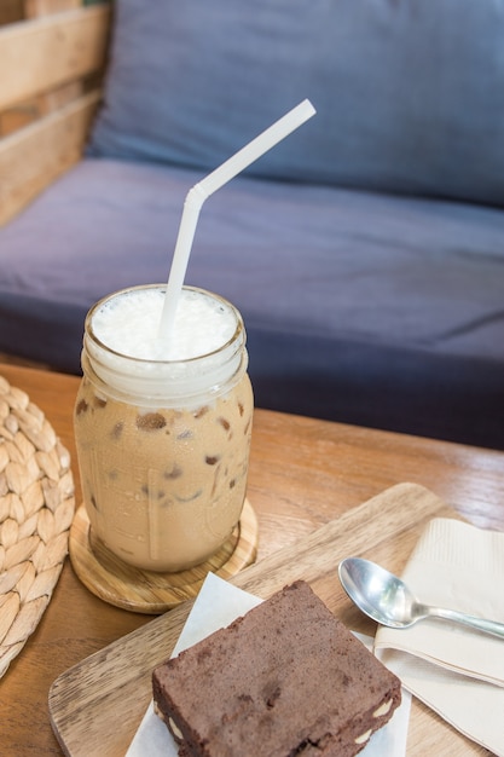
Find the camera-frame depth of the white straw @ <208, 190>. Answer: I'd say 18.2 in.
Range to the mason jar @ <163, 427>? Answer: 19.0 in, roughly.
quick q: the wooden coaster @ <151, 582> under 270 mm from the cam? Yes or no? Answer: No.
